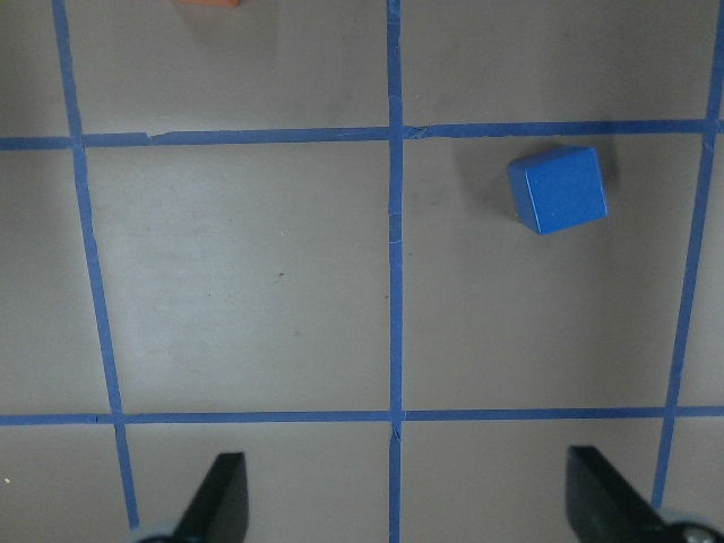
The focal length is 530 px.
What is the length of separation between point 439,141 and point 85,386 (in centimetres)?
36.4

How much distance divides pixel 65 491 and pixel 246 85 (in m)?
0.40

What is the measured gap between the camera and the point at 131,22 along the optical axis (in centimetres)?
38.3

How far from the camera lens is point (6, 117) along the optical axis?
1.316ft

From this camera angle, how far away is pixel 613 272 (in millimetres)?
425

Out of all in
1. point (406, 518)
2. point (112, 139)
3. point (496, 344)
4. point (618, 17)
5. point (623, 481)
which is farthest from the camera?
point (406, 518)

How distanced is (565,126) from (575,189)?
6.6 centimetres

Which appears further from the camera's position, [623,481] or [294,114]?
[294,114]

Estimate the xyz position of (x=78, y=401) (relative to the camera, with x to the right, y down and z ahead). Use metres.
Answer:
(-0.251, 0.114, 0.461)

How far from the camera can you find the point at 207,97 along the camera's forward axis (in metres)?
0.40

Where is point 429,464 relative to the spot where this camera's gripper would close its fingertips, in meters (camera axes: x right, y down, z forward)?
(0.046, 0.115, 0.312)

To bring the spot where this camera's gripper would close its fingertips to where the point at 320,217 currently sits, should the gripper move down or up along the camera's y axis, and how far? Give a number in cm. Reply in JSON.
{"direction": "up", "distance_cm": 10.0}

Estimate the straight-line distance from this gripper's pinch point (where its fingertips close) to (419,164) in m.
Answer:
0.28

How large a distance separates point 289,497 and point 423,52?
15.61 inches

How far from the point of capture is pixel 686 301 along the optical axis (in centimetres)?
43.0

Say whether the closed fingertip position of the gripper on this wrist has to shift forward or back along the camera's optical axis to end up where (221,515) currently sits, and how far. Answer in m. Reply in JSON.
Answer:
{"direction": "back", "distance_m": 0.039}

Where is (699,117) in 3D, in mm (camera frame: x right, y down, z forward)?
(252, -116, 393)

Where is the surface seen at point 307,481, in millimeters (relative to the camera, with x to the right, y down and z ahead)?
(-52, 191, 478)

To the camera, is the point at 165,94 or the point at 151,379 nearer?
the point at 165,94

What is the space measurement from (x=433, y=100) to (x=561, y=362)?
0.791 ft

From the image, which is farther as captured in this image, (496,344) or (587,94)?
(496,344)

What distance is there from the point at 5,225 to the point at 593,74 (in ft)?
1.55

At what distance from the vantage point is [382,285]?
430mm

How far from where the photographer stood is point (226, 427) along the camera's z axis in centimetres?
46.6

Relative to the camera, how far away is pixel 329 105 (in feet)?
1.30

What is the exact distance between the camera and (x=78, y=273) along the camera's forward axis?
43.2cm

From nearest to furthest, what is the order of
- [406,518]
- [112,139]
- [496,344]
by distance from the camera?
[112,139]
[496,344]
[406,518]
